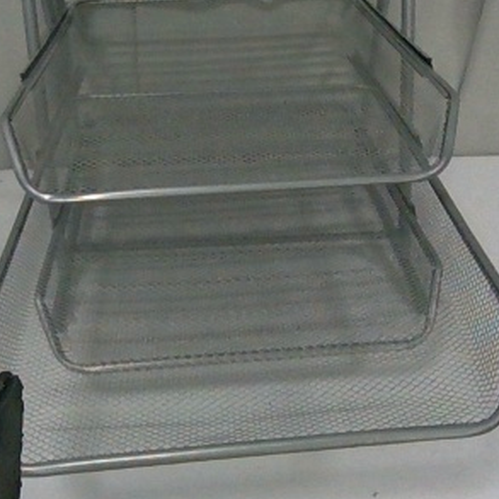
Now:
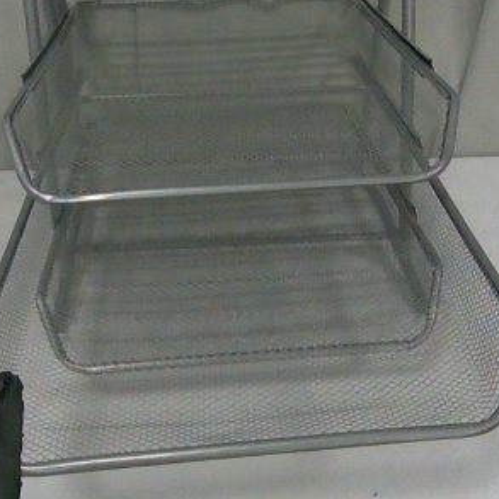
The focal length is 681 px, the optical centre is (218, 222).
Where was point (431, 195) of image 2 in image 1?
[431, 194]
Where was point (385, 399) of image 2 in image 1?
[385, 399]
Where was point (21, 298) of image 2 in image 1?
[19, 298]
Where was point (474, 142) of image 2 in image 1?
[474, 141]
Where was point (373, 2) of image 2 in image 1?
[373, 1]
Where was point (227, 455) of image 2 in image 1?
[226, 455]
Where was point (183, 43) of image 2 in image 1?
[182, 42]
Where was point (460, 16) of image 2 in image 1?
[460, 15]
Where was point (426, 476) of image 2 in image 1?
[426, 475]
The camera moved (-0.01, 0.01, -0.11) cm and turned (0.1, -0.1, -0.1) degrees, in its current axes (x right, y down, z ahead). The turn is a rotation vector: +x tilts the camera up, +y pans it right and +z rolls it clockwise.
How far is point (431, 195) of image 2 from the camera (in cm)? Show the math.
Match in image 1: (431, 194)
Lens distortion: small
Corrected for the turn = (431, 194) rotated by (-0.1, 0.1, 0.1) degrees = (432, 196)
Disparity in x = 432 − 431 = 1 px, too small to triangulate
Estimated depth ≈ 43.6 cm
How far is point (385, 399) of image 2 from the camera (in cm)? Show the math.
Match in image 1: (385, 399)
Lens distortion: small
Corrected for the turn = (385, 399) rotated by (-0.1, 0.1, 0.1) degrees = (386, 401)
Disparity in y = 401 − 399 = 2 px, too small to triangulate
Estimated depth ≈ 32.8 cm
